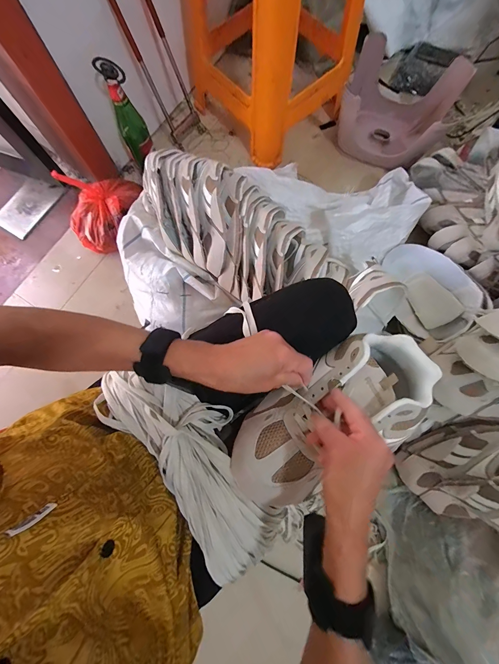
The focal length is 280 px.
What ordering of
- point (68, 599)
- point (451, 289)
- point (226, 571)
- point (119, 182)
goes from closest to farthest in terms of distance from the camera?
point (68, 599), point (226, 571), point (451, 289), point (119, 182)

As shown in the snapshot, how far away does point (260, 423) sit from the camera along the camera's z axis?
33.5cm

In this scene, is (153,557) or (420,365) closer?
(153,557)

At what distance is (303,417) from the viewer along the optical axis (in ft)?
1.052

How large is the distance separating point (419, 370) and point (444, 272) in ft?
1.454

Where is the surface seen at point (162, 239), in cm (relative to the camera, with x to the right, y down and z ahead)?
(-19.9, -21.3, 63.9)

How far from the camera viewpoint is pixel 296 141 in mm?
909

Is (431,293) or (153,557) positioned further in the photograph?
(431,293)

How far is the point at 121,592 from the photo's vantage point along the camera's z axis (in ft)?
0.818

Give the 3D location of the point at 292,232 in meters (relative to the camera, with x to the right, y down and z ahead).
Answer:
(0.087, -0.202, 0.566)

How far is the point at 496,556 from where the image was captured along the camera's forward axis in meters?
0.521

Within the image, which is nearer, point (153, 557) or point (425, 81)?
point (153, 557)

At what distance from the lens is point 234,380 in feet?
0.878

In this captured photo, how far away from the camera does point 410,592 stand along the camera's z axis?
56.5 cm

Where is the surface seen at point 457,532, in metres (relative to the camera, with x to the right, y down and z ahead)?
(0.411, 0.397, 0.550)

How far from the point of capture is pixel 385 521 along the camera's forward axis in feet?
2.114

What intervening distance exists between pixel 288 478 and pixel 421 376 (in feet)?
0.663

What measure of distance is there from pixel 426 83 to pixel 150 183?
995 millimetres

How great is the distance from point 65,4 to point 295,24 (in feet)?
1.671

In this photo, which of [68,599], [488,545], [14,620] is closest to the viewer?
[14,620]

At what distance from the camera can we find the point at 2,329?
226 millimetres

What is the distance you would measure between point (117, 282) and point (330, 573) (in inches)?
31.24

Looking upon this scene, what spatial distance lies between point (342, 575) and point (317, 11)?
1357mm
